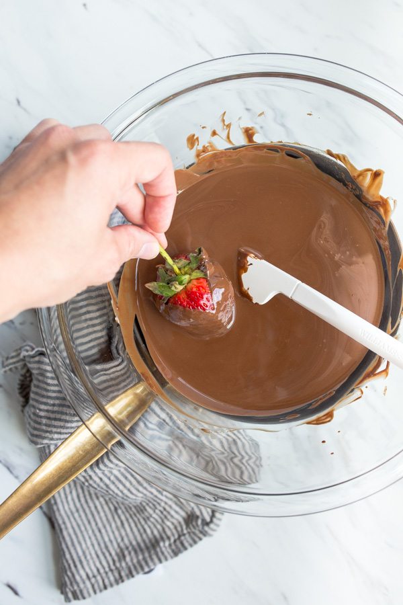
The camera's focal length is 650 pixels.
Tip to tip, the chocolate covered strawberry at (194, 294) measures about sixty millimetres.
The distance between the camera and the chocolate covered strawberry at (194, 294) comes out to three hundred sixty-one millimetres.
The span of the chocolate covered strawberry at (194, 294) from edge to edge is forty-two millimetres.
